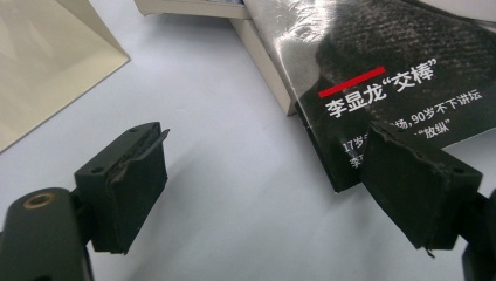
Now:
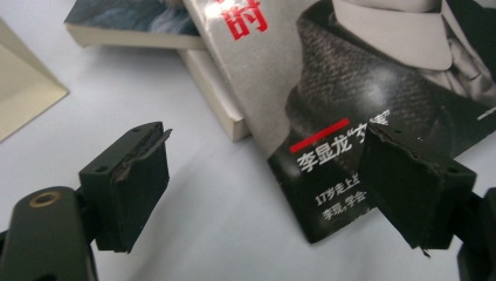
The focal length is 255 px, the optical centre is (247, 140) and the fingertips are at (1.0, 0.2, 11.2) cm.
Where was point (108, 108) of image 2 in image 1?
[165, 75]
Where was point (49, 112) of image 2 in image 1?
[112, 77]
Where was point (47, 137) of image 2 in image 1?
[109, 100]
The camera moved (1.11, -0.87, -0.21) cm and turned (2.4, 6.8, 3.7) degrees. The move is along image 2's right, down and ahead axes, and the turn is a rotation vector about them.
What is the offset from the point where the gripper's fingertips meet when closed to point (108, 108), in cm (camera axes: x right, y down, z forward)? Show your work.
Same point in image 1: (165, 75)
Lens distortion: small
Corrected for the turn = (165, 75) rotated by (-2.4, -6.8, -3.7) degrees = (127, 90)
Shift in x = 127 - 108 = 19 px
Pixels from centre = 127 - 247 = -120 px
Depth = (focal length * move right - pixels from centre * move ahead) / shift = (255 * 1.11 - (-120) * (-0.21)) / 19 = (283.05 - 25.2) / 19 = 257.85 / 19 = 13.6 cm
Right of the camera = (x - centre x) * depth / focal length = (108 - 247) * 13.6 / 255 = -7.4 cm
Down from the camera = (y - centre y) * depth / focal length = (108 - 140) * 13.6 / 255 = -1.7 cm
Offset = (right, down, depth) - fingertips = (-7.4, -1.7, 13.6) - (1.0, 0.2, 11.2) = (-8.4, -1.9, 2.4) cm
Between the fingers? no
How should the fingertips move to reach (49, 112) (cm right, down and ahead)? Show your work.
Same point in image 1: (112, 77)
Lens distortion: small
Corrected for the turn = (112, 77) rotated by (-2.4, -6.8, -3.7) degrees = (68, 94)
Shift in x = 68 - 49 = 19 px
Pixels from centre = 68 - 247 = -179 px
Depth = (focal length * move right - pixels from centre * move ahead) / shift = (255 * 1.11 - (-179) * (-0.21)) / 19 = (283.05 - 37.59) / 19 = 245.46 / 19 = 12.9 cm
Right of the camera = (x - centre x) * depth / focal length = (49 - 247) * 12.9 / 255 = -10.0 cm
Down from the camera = (y - centre y) * depth / focal length = (112 - 140) * 12.9 / 255 = -1.4 cm
Offset = (right, down, depth) - fingertips = (-10.0, -1.4, 12.9) - (1.0, 0.2, 11.2) = (-11.0, -1.6, 1.7) cm
Between the fingers? no
